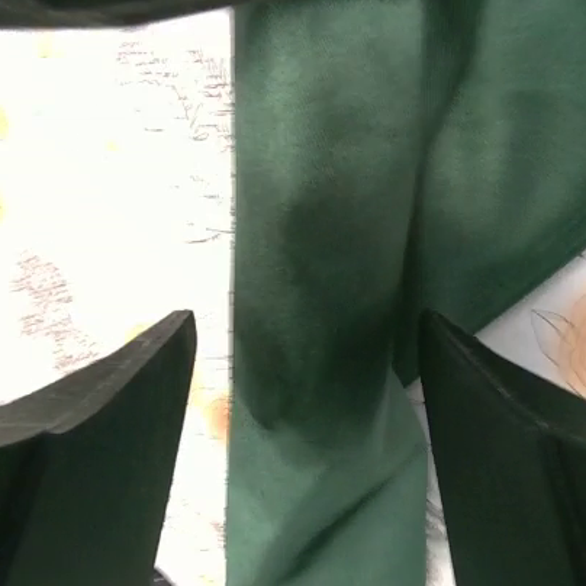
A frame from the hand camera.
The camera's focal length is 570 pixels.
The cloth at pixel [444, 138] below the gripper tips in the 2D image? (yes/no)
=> no
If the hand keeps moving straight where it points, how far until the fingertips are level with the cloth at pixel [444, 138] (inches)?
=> 1.4
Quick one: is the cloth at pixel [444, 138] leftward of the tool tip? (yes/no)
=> no
